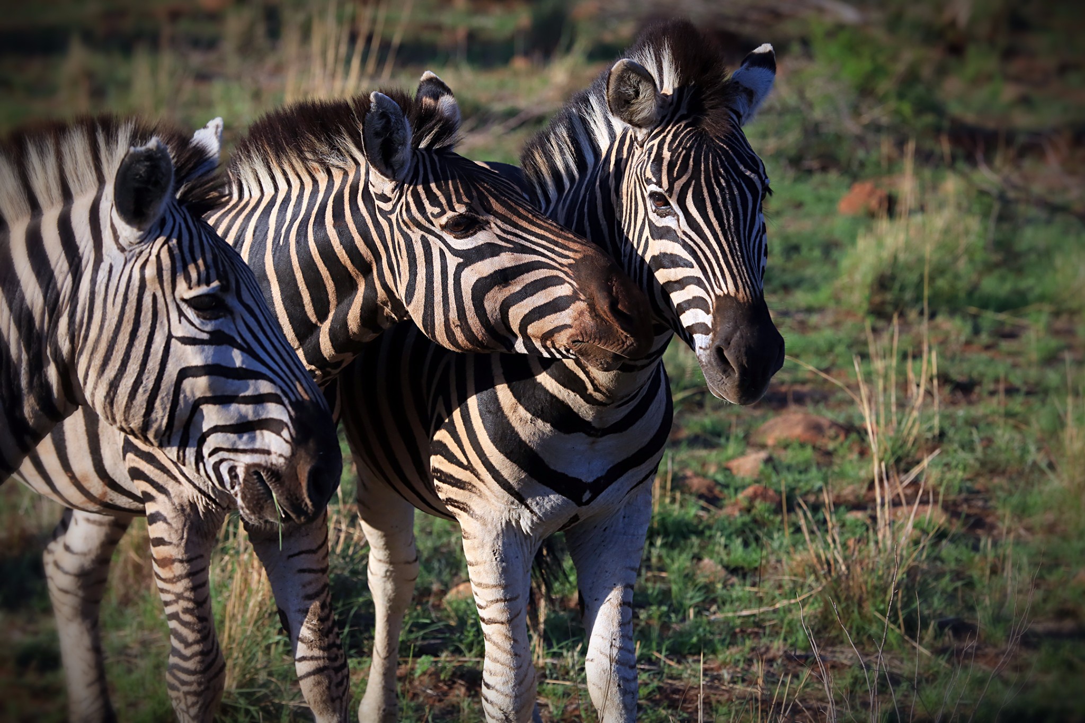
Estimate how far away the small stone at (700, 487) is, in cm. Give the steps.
Edge pixels: (683, 479), (723, 497)
Real span ≈ 27.4 cm
Apparent span = √((723 − 683)² + (497 − 479)²) = 44 px
Focal length ≈ 1930 px
Distance = focal length × real span ÷ apparent span = 1930 × 27.4 ÷ 44 = 1201.9 cm
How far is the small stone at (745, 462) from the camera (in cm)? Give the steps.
Edge pixels: (730, 471), (770, 454)
Real span ≈ 27.8 cm
Apparent span = √((770 − 730)² + (471 − 454)²) = 43 px
Distance = focal length × real span ÷ apparent span = 1930 × 27.8 ÷ 43 = 1247.8 cm
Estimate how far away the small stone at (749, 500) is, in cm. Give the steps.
Edge pixels: (721, 511), (781, 497)
Real span ≈ 37.0 cm
Apparent span = √((781 − 721)² + (511 − 497)²) = 62 px
Distance = focal length × real span ÷ apparent span = 1930 × 37.0 ÷ 62 = 1151.8 cm
